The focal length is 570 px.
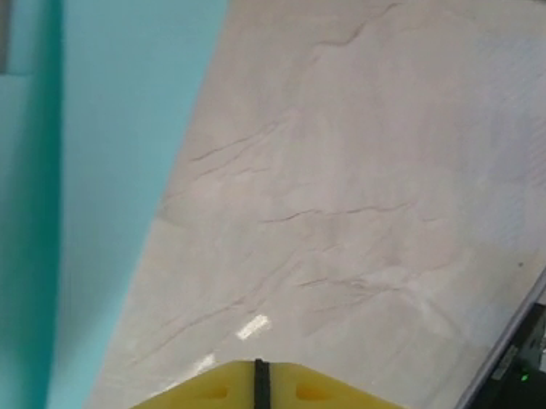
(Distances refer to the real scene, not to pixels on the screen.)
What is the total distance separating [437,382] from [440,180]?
0.122 m

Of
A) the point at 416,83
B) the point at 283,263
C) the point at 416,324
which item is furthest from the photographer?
the point at 416,324

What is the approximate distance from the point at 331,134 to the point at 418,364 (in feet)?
0.515

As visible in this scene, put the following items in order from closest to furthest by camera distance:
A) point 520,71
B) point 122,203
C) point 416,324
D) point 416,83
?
point 122,203 → point 416,83 → point 416,324 → point 520,71

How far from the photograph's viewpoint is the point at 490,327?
38.3 centimetres

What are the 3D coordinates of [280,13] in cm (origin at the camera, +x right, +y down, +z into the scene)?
(0.2, -4.9, 14.5)

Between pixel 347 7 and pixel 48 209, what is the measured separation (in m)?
0.110

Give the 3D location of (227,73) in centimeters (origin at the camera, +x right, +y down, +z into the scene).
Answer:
(-1.1, -3.1, 13.4)

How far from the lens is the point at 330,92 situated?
17.1 cm

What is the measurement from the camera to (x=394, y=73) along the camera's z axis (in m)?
0.202

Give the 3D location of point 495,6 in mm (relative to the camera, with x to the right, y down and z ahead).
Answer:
(107, -95, 271)

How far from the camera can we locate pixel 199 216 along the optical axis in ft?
0.450

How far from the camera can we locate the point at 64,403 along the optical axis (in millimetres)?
116

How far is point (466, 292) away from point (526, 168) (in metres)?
0.107

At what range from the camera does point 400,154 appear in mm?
219

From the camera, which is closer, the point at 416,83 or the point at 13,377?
the point at 13,377

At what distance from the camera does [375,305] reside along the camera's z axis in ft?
0.752

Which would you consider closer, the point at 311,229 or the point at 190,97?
the point at 190,97

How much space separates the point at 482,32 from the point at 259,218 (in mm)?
170

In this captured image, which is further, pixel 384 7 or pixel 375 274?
pixel 375 274

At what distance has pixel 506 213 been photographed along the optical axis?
14.13 inches

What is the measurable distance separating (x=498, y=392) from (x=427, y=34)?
281 millimetres

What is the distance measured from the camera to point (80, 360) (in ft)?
0.385
